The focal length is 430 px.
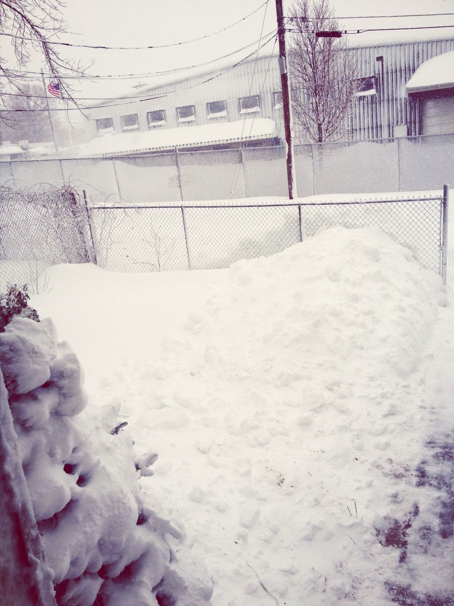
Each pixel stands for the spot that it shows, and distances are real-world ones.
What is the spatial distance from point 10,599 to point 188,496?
2007mm

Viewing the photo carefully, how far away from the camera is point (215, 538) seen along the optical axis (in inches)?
116

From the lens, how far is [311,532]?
2.94m

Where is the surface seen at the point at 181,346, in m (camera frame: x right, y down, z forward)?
(-0.60, 0.58, 5.69)

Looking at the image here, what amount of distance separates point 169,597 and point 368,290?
460cm

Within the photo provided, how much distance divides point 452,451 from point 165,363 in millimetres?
3217

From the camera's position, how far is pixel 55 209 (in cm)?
844

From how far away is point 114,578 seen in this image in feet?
6.81

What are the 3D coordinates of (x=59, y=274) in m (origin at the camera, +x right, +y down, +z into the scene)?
(-3.14, -0.54, 8.00)

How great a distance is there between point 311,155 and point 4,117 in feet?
37.6

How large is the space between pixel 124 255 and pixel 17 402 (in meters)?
8.09

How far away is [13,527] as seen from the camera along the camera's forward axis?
1.46 metres

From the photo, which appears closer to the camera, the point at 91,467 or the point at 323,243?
the point at 91,467

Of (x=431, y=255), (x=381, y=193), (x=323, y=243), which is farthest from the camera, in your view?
(x=381, y=193)

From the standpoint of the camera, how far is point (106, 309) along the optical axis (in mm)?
6871

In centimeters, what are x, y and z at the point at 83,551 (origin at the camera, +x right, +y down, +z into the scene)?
(-61, 106, 183)

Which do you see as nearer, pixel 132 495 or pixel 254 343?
pixel 132 495

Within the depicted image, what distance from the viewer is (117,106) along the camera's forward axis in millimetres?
31062

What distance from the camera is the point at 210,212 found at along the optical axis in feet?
44.9

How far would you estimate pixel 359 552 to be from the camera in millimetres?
2785

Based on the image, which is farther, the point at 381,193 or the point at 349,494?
the point at 381,193

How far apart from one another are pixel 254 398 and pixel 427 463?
5.66 ft

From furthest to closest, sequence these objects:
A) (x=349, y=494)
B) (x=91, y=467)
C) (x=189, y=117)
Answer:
(x=189, y=117), (x=349, y=494), (x=91, y=467)
